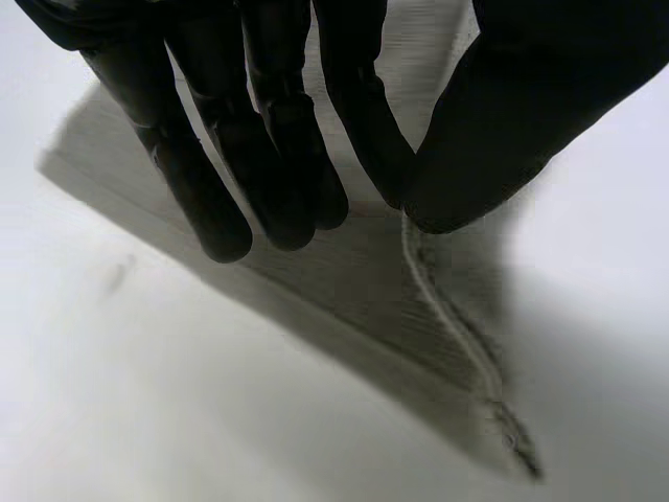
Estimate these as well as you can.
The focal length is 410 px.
Input: What's the z-distance of pixel x=633, y=246 from the camera? (Unit: cm)
Output: 16.4 centimeters
Input: What's the range from the camera to pixel x=268, y=299? (Unit: cm)
Output: 21.8 centimeters
Input: i need the depth for pixel x=170, y=354
(Unit: cm)
Output: 23.1 centimeters
Input: How distant is pixel x=60, y=477 from pixel x=108, y=106? (Unit: cm)
Output: 25.7 centimeters
Input: which one closer to camera, pixel x=108, y=106 or pixel x=93, y=346?
Output: pixel x=93, y=346
